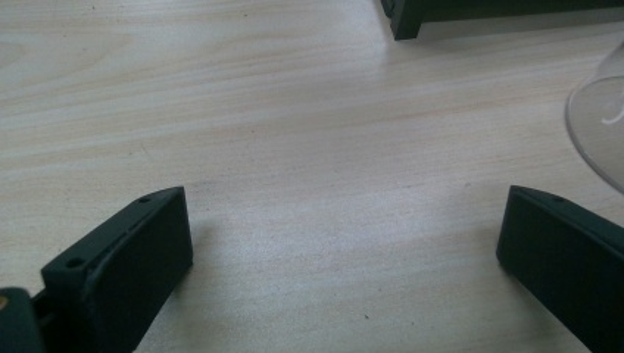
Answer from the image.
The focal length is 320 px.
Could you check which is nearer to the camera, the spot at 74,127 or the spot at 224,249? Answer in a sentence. It's the spot at 224,249.
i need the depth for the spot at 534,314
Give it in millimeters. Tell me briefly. Somewhere near 91 mm.
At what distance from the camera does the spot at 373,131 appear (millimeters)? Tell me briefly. Approximately 119 mm.
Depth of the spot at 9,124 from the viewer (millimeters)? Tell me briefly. Roughly 119 mm from the viewpoint.
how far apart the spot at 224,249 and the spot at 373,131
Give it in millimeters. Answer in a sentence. It comes to 66 mm.
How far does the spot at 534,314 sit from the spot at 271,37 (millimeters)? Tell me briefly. Roughly 139 mm in a straight line.
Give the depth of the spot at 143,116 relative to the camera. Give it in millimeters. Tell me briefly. Approximately 121 mm.
